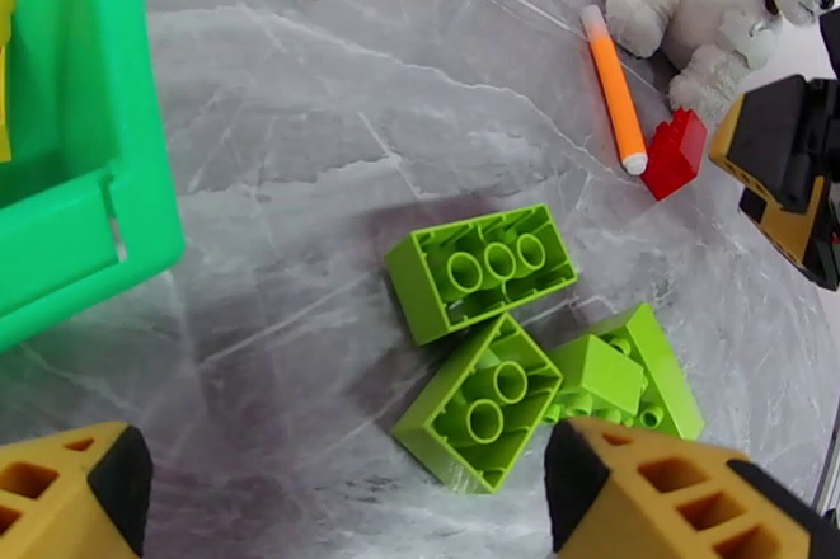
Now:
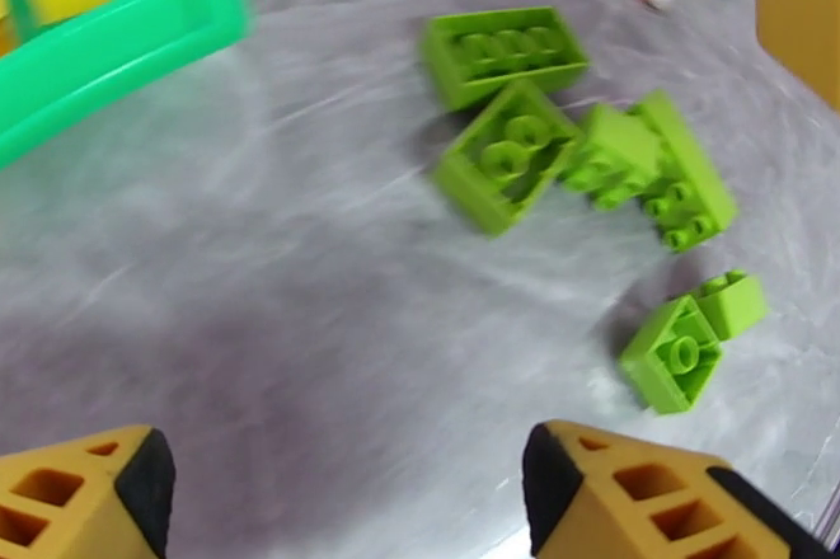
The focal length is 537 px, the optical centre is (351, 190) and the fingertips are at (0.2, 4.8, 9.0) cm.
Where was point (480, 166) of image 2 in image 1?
[454, 426]
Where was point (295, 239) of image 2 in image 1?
[234, 508]
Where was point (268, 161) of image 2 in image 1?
[198, 413]
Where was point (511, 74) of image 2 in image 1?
[494, 306]
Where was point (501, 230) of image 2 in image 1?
[470, 493]
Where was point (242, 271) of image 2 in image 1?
[173, 545]
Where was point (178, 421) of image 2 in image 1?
out of view
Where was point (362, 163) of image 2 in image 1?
[312, 413]
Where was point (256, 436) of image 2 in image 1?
out of view
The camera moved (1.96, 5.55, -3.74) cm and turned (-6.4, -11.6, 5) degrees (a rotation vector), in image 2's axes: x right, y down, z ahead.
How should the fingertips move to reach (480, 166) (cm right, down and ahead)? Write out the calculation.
Match in image 1: (454, 426)
Lens distortion: too large to triangulate
Estimated depth: about 17.3 cm
Right of the camera = (x - centre x) * depth / focal length = (480 - 351) * 17.3 / 537 = 4.2 cm
Down from the camera = (y - centre y) * depth / focal length = (166 - 190) * 17.3 / 537 = -0.8 cm
From the fingertips = (right, down, depth) - fingertips = (4.2, -0.8, 17.3) - (0.2, 4.8, 9.0) = (4.0, -5.6, 8.3) cm
Is that point where the fingertips would close? no
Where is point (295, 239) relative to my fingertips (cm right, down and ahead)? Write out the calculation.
Match in image 1: (234, 508)
Lens distortion: too large to triangulate
Estimated depth: about 16.9 cm
Right of the camera = (x - centre x) * depth / focal length = (295 - 351) * 16.9 / 537 = -1.8 cm
Down from the camera = (y - centre y) * depth / focal length = (239 - 190) * 16.9 / 537 = 1.5 cm
From the fingertips = (right, down, depth) - fingertips = (-1.8, 1.5, 16.9) - (0.2, 4.8, 9.0) = (-2.0, -3.3, 7.9) cm
Is that point where the fingertips would close? no
